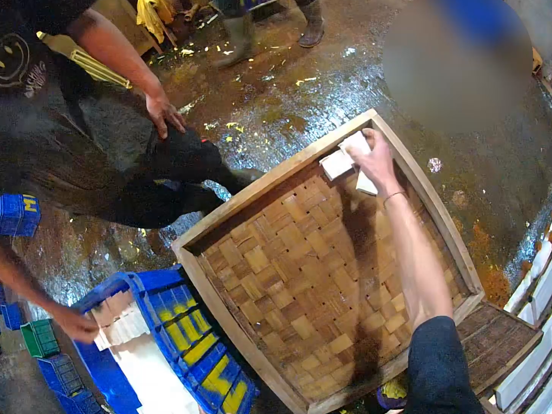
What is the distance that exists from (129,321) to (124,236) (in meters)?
0.963

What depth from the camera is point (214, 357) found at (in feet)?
1.561

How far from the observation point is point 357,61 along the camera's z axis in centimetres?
120.3

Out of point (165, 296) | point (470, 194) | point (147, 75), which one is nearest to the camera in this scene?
point (147, 75)

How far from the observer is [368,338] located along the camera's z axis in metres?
0.477

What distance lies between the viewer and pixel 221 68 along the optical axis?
1275 mm

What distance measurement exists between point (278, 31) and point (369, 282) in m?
1.579

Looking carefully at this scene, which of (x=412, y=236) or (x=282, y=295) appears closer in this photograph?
(x=412, y=236)

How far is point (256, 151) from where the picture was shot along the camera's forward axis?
3.883ft

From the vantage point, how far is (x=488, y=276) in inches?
35.51

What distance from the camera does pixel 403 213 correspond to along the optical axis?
1.155ft

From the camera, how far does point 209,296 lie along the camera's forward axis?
1.661 feet

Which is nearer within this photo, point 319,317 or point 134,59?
point 134,59

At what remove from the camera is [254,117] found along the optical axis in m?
1.204

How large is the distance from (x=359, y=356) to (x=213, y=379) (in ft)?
1.173

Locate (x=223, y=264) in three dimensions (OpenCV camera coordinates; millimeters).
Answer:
(-128, 138, 548)

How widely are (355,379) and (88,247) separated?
5.546ft

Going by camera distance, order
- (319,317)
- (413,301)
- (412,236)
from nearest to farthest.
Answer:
(413,301) → (412,236) → (319,317)

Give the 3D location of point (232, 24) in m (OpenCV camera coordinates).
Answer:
(-0.312, -1.313, 1.289)

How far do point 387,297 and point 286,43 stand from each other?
1.496 meters

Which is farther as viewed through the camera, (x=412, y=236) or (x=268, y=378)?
(x=268, y=378)

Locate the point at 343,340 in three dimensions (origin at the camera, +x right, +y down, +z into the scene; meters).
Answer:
(0.163, 0.320, 0.484)

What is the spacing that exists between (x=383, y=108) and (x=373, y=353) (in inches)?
46.71
